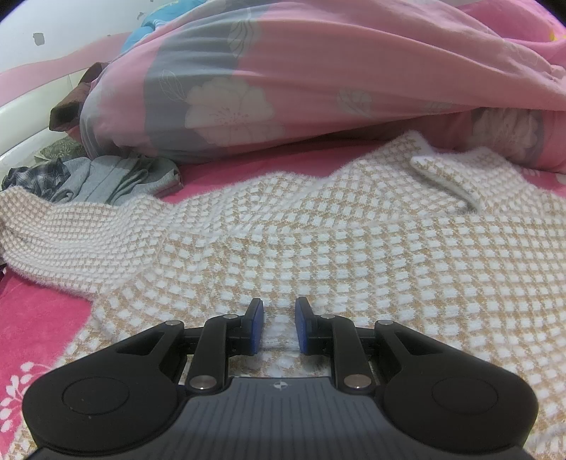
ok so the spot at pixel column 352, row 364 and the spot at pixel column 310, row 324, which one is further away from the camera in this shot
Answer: The spot at pixel column 310, row 324.
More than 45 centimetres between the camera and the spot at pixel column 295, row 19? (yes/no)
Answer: No.
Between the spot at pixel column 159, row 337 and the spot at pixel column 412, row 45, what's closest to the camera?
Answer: The spot at pixel column 159, row 337.
